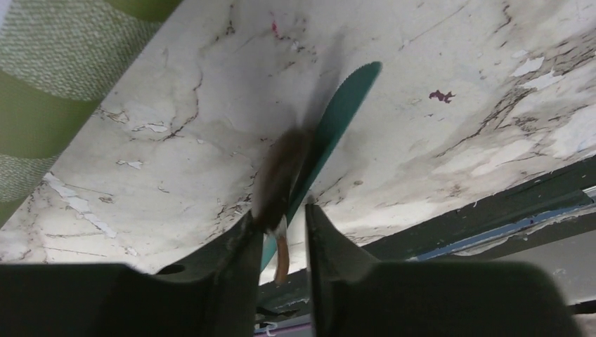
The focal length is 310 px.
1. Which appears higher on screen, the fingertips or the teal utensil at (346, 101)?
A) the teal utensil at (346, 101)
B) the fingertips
A) the teal utensil at (346, 101)
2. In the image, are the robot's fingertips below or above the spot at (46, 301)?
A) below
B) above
B) above
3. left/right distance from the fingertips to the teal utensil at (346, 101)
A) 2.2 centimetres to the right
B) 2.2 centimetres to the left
A) 2.2 centimetres to the right
